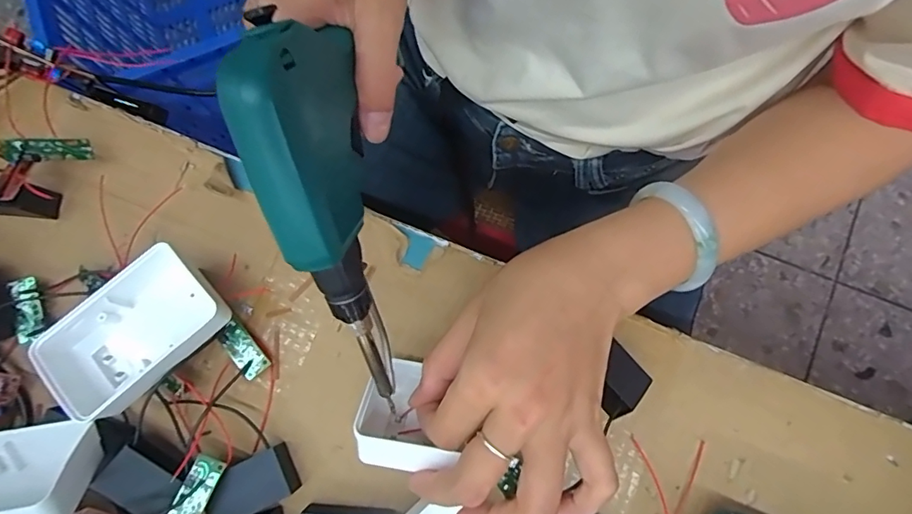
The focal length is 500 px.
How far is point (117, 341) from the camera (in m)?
0.267
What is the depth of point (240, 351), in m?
0.295
